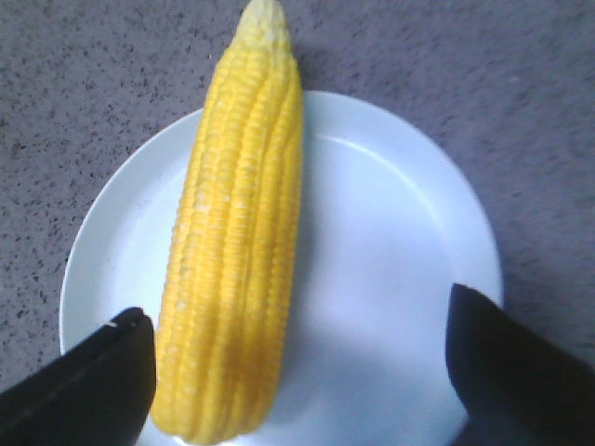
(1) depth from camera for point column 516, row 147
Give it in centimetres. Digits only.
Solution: 21.8
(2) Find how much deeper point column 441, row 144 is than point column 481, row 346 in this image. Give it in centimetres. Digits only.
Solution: 12.4
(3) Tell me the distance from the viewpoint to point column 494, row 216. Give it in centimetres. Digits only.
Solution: 21.0
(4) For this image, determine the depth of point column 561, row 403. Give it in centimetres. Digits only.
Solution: 7.2
